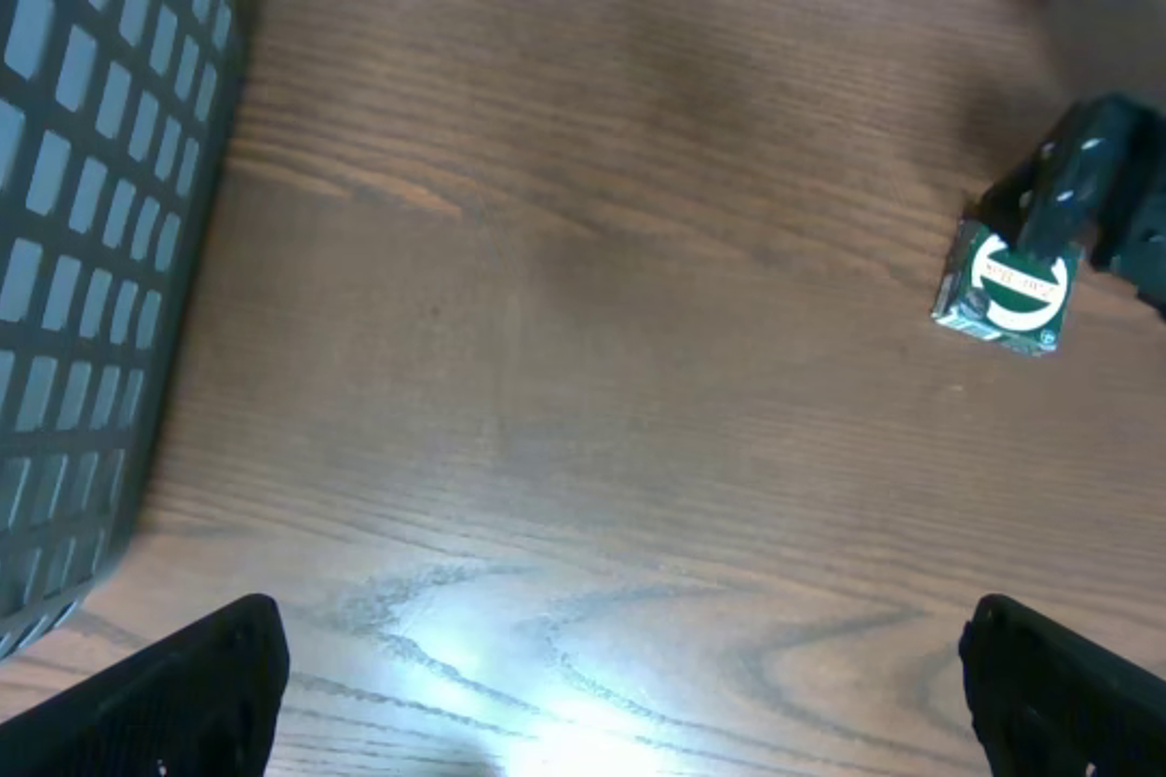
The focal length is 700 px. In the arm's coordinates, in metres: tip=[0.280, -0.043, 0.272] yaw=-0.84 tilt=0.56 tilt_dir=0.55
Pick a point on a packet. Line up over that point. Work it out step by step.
Packet: pixel (1007, 292)
Going straight down, the gripper lands at: (557, 500)
Offset right in the picture ≈ 0.241 m
Offset up in the picture ≈ 0.114 m
Picture right, in the arm's axes = (cos(yaw), sin(yaw)) = (cos(-0.84), sin(-0.84)) = (0.667, -0.745)
Picture up, in the arm's axes = (-sin(yaw), cos(yaw)) = (0.745, 0.667)
Move = offset right × picture right + offset up × picture up = 0.241 × (0.667, -0.745) + 0.114 × (0.745, 0.667) = (0.246, -0.104) m
Target = tip + move = (0.280, -0.043) + (0.246, -0.104) = (0.526, -0.147) m
Distance to move = √(0.246² + (-0.104)²) = 0.267 m
Lined up to begin with (within 0.02 m)? 0.267 ≥ 0.02, so no
